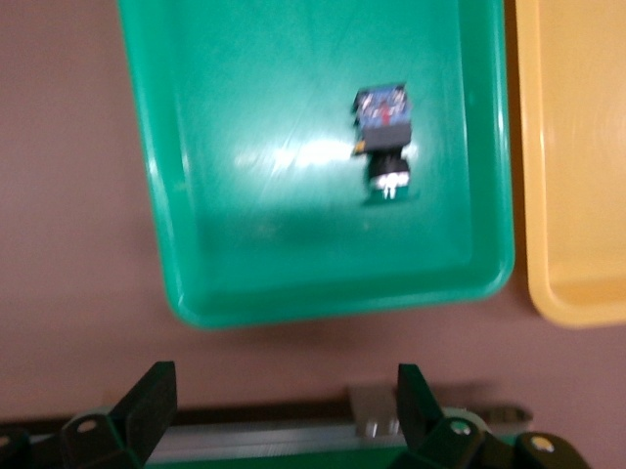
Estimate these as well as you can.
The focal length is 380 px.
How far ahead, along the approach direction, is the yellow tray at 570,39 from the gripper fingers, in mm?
The yellow tray at 570,39 is 128 mm ahead.
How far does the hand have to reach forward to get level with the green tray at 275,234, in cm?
It's 13.4 cm.
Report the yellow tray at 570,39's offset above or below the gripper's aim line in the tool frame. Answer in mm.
Move 188 mm up.
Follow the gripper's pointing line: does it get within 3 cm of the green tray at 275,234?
no
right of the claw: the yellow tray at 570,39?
yes
